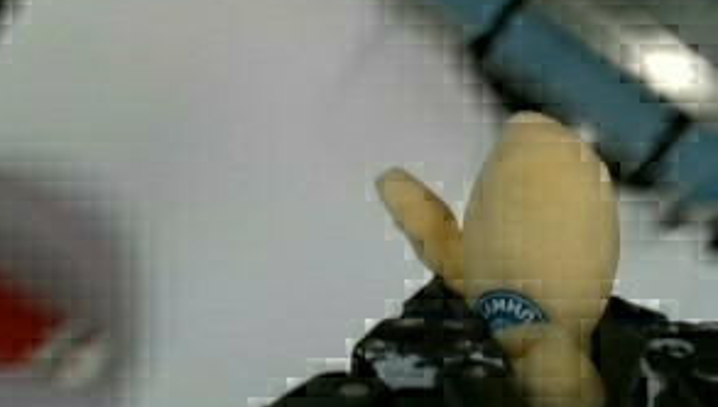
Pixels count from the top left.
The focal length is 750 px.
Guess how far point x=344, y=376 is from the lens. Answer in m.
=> 0.114 m
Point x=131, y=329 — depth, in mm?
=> 596 mm
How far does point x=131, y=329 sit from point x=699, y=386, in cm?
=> 53.7 cm
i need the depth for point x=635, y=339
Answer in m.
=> 0.137 m
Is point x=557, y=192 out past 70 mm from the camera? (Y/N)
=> Y
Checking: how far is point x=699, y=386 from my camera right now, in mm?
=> 115 mm
